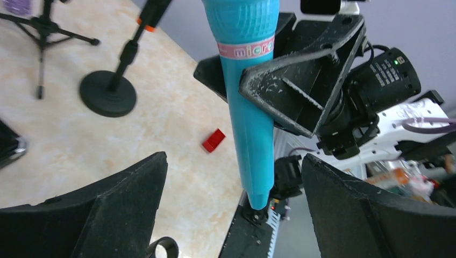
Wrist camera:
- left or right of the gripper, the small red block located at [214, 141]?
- left
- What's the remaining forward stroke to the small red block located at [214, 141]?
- 27.1 centimetres
